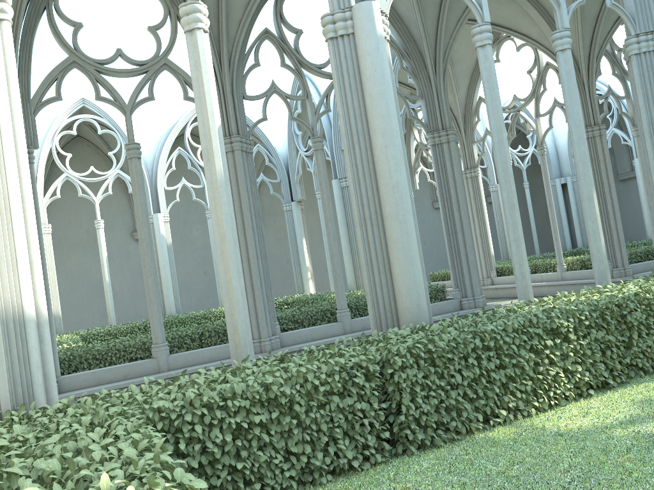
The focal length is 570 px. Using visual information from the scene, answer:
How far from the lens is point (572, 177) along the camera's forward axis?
24554mm

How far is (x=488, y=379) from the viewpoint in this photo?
4.68 m

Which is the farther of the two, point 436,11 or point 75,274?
point 75,274

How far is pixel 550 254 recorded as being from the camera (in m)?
23.4

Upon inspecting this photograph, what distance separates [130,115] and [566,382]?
7.63 metres

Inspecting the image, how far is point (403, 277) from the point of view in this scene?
17.5 ft

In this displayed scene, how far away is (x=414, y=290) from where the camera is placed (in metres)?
5.34

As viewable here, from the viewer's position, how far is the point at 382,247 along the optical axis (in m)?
5.49

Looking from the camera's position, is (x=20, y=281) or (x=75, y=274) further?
(x=75, y=274)

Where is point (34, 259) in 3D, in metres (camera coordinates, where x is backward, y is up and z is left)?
(-4.27, -0.11, 2.20)

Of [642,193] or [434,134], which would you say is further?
[642,193]

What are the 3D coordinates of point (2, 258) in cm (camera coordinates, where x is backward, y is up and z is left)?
(-399, -9, 228)

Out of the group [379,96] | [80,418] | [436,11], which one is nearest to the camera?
[80,418]

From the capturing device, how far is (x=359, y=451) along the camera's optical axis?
410cm

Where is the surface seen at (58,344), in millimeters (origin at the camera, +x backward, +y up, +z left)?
(-10702, -1877, 5075)

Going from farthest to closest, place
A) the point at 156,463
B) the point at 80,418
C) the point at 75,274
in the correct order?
the point at 75,274
the point at 80,418
the point at 156,463

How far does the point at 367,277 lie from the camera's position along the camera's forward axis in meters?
5.51

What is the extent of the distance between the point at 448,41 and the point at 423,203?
50.7 feet

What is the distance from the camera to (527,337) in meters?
5.07

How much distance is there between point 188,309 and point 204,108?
58.0 feet

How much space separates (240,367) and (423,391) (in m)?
1.44

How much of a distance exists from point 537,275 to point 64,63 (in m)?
12.9

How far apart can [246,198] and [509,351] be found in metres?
5.90
